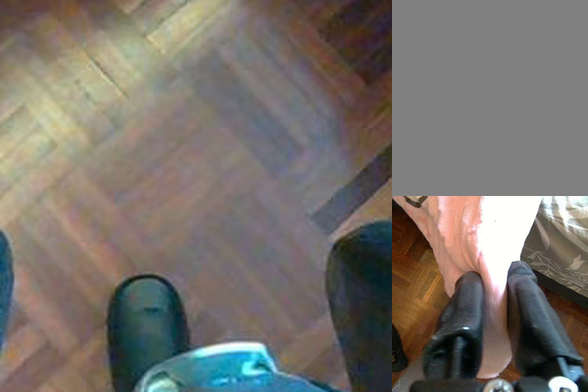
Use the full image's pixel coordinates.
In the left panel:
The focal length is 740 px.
Q: Could you check if the floor at (x=133, y=51) is closer to the camera than 13 inches? Yes or no?
A: No.
Q: How far away does point (x=227, y=105) sit from the point where this was shot? Measure in inches.
A: Roughly 26.5 inches.
Q: Tell me the distance between point (x=249, y=132) and the floor at (x=133, y=51). Measure in inches.
A: Roughly 5.1 inches.
Q: Compute the depth of point (x=249, y=132) in camera coordinates. Measure in inches.
A: Roughly 26.5 inches.
Q: Tell me the distance from the viewpoint to point (x=173, y=90). Measure in inches.
A: Roughly 26.3 inches.
Q: I want to know how far point (x=89, y=254) is from the camera. Measure in inches.
A: Roughly 25.3 inches.
Q: I'd like the distance from the camera to point (x=252, y=14). Measure in inches.
A: Roughly 26.9 inches.
Q: what is distance between point (x=227, y=105) and point (x=252, y=14)
Measure in inches.
A: Roughly 3.5 inches.
